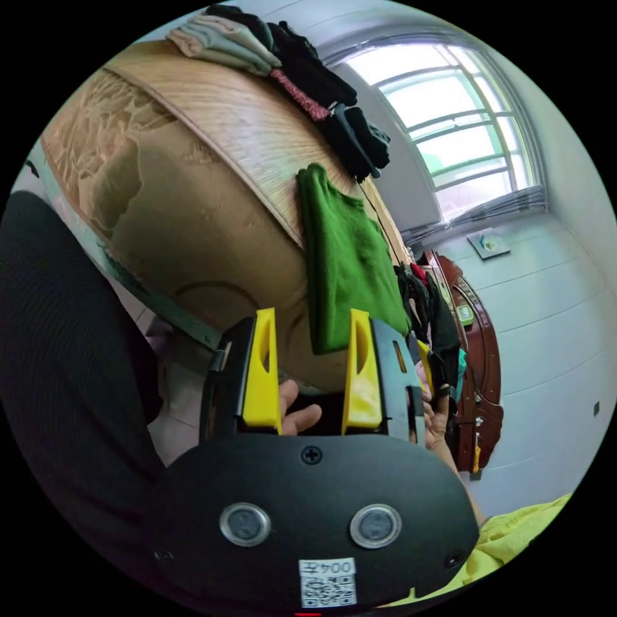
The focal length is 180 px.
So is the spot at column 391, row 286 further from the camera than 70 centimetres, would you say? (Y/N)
N
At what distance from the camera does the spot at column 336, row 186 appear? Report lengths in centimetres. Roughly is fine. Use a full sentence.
The estimated depth of the spot at column 336, row 186 from the camera is 42 centimetres.
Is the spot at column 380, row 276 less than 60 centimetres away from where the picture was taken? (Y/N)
Y
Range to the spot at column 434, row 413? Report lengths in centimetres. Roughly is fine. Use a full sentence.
From where the picture was taken, the spot at column 434, row 413 is about 31 centimetres away.
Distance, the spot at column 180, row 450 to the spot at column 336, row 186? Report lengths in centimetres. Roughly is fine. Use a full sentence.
Going straight from the spot at column 180, row 450 to the spot at column 336, row 186 covers 98 centimetres.
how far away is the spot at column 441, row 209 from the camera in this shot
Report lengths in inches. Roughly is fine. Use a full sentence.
The spot at column 441, row 209 appears at a camera distance of 84 inches.
